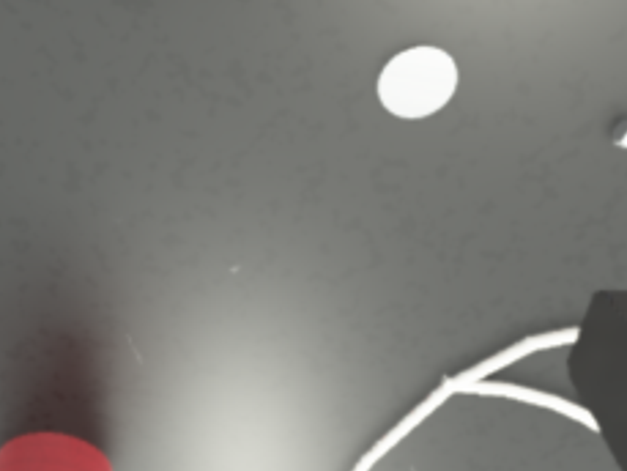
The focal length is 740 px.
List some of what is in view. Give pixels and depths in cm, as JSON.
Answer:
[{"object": "coin", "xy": [417, 80], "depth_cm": 24.0}]

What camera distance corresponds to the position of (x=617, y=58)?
24.6 cm

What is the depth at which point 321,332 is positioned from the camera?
0.304 meters

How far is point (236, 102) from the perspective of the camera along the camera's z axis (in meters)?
0.239

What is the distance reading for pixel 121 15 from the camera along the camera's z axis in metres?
0.218
